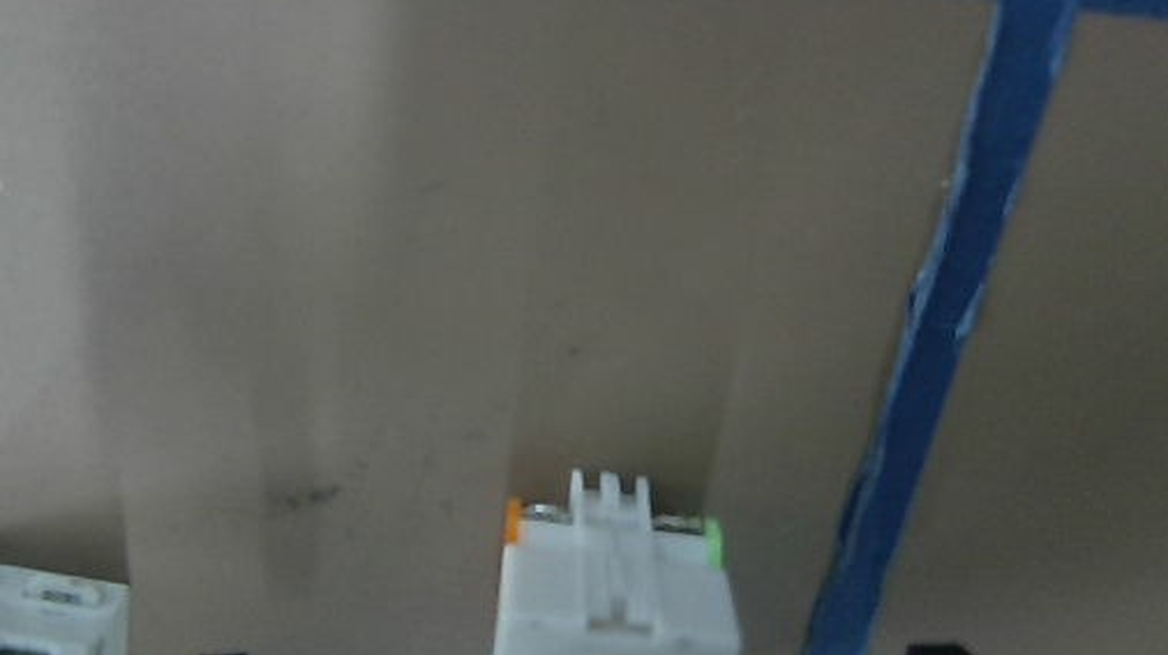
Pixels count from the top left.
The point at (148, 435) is 0.0 cm above the tabletop.
